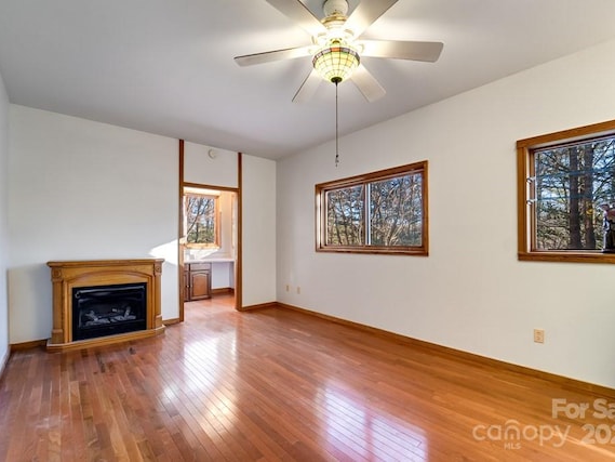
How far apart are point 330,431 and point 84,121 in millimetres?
4374

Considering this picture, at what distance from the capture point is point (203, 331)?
13.7ft

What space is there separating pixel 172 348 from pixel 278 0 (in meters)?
3.43

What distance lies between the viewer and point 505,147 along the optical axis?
2.84 m

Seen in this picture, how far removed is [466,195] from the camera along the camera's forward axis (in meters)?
3.11

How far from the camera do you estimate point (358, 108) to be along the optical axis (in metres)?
3.52

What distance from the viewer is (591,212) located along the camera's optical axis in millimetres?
2498

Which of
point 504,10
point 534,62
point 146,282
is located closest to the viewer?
point 504,10

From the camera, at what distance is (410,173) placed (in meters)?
3.69

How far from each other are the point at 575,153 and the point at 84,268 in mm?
5086

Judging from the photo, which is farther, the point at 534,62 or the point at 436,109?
the point at 436,109

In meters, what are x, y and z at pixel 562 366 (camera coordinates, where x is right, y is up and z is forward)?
(2.08, -1.10, 2.48)

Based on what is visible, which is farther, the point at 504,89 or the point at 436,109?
the point at 436,109

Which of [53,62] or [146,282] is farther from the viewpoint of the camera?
[146,282]

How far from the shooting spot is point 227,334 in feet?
13.2

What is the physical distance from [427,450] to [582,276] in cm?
186

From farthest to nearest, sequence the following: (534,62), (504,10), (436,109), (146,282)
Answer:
1. (146,282)
2. (436,109)
3. (534,62)
4. (504,10)

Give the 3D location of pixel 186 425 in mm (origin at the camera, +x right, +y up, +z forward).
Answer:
(-778, -1254, 2049)

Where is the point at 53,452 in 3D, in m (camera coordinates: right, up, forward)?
(-1.43, -1.25, 1.82)

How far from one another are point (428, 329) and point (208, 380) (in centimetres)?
229

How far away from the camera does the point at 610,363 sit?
2.28 meters

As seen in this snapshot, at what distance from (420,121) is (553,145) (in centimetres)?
131

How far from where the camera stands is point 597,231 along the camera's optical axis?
8.10 ft
